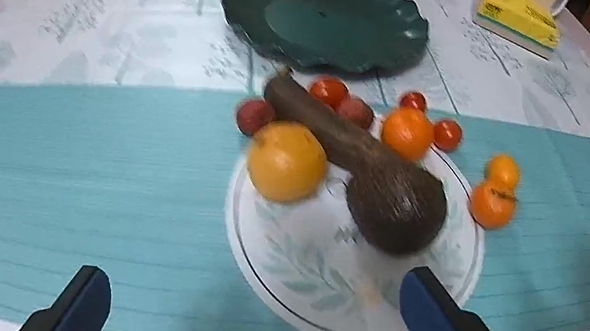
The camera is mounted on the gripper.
Shifting the dark avocado which way, right or left in the camera view, would widen the horizontal gap between it and the yellow-orange citrus? Right
Sweeping across the picture rightward, which of the dark avocado or the yellow-orange citrus gets touched last? The dark avocado
